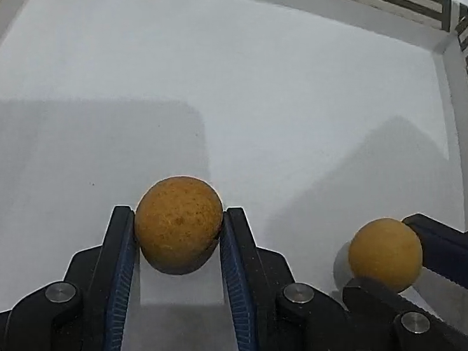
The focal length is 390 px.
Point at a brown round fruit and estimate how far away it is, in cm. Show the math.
Pixel: (179, 216)
Endpoints: (136, 214), (218, 234)
Apparent size = sqrt((218 - 136)^2 + (234 - 214)^2) = 84 px
Physical size: about 2.5 cm
Distance = focal length * physical size / apparent size = 390 * 2.5 / 84 = 11.6 cm
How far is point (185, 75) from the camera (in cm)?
15.9
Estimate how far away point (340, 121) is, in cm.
15.3
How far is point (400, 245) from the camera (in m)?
0.099
